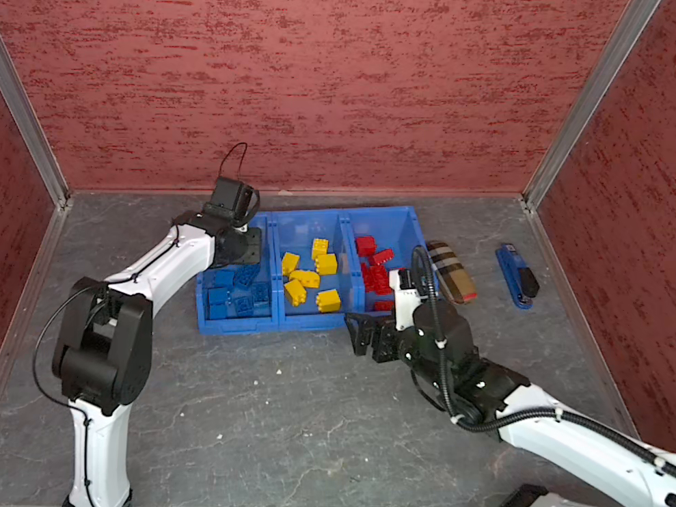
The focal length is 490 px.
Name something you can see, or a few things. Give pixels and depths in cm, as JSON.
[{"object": "yellow lego brick", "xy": [329, 300], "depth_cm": 100.8}, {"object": "yellow lego brick", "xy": [307, 279], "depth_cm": 105.2}, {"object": "yellow lego brick centre pile", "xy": [325, 264], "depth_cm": 106.5}]
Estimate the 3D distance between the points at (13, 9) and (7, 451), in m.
0.80
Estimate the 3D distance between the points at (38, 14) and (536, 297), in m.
1.12
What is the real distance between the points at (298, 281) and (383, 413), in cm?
30.9
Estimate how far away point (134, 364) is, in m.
0.55
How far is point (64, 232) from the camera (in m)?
1.18
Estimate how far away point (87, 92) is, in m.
1.05
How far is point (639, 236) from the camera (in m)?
0.91
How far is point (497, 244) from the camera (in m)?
1.14
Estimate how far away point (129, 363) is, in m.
0.54
